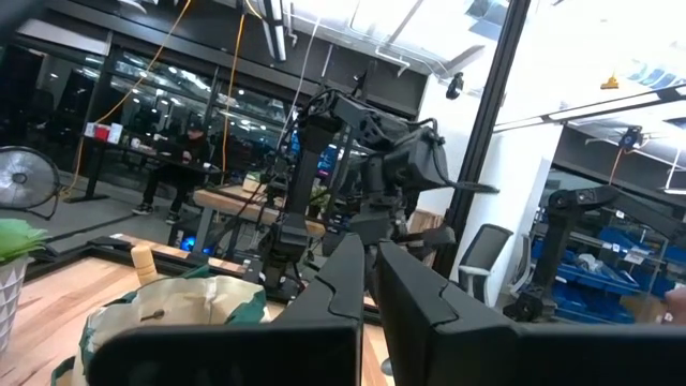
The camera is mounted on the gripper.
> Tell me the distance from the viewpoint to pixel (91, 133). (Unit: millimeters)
It's about 3857 millimeters away.
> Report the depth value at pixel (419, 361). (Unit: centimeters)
Close to 6.7 centimeters.
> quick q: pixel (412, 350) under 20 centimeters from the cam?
Yep
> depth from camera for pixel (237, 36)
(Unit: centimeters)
467.8 centimeters, roughly.
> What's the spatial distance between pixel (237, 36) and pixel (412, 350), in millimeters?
That's roughly 5312 millimeters.
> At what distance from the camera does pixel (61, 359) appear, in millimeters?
The depth is 397 millimeters.
